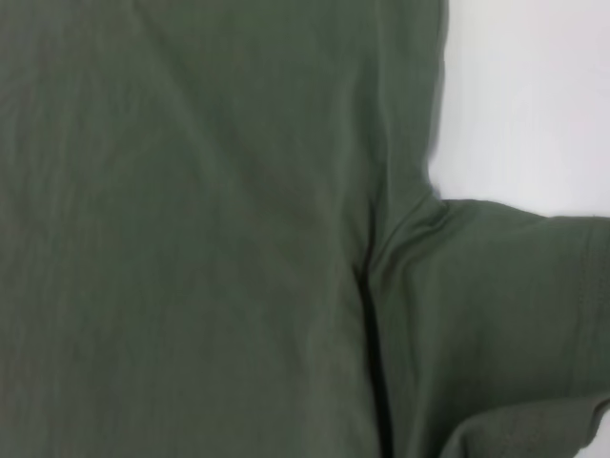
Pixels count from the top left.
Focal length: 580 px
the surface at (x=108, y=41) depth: 41.1 cm
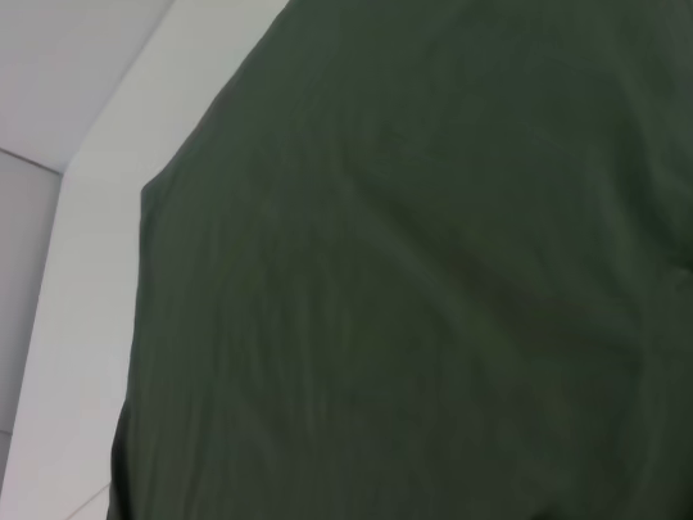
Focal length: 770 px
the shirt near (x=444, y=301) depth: 35.0 cm
